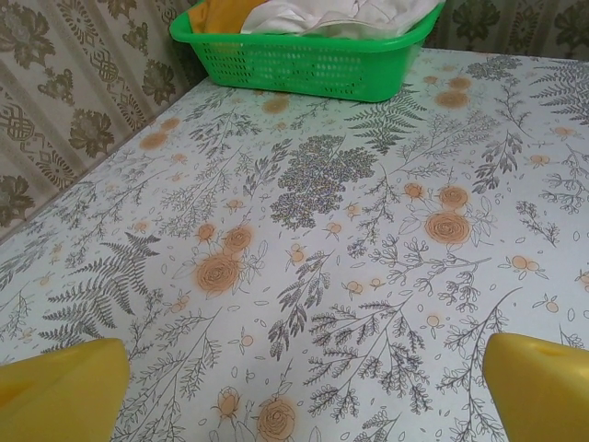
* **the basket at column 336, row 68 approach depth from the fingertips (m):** 0.412
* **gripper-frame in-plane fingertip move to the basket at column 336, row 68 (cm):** 4.5 right, 4.9 up
